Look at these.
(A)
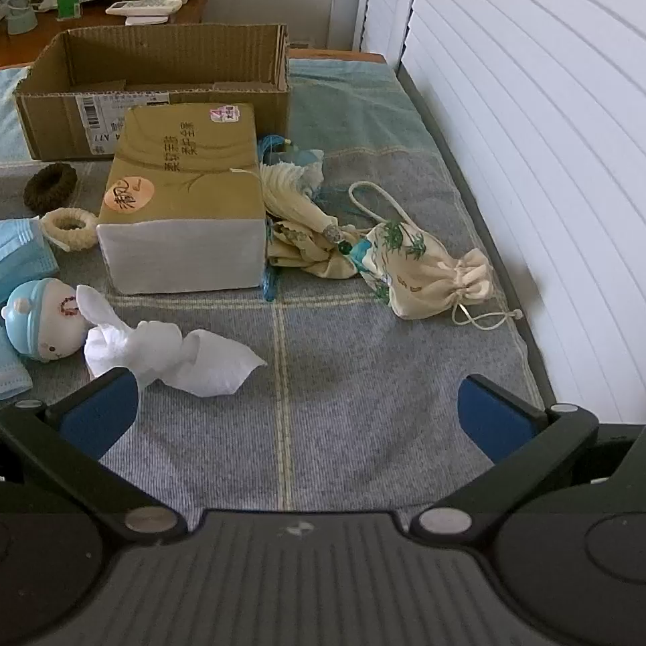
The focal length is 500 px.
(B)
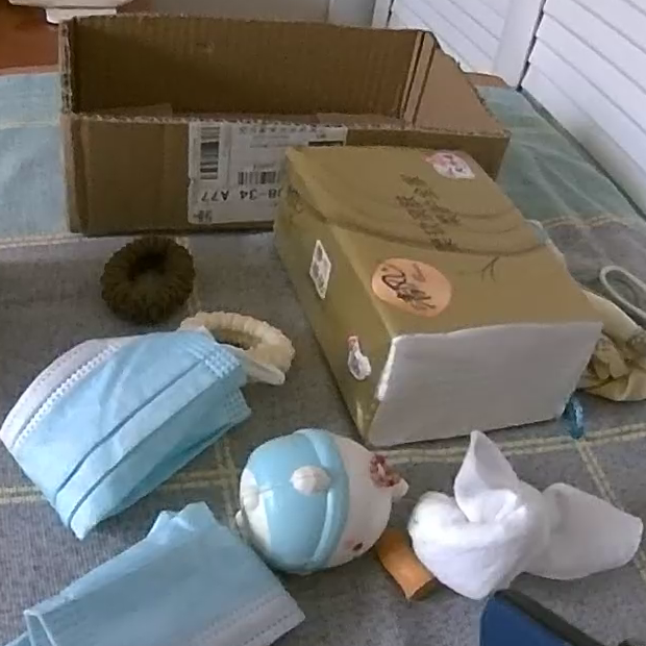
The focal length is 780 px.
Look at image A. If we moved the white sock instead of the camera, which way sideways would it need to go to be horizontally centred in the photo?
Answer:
right
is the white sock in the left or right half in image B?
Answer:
right
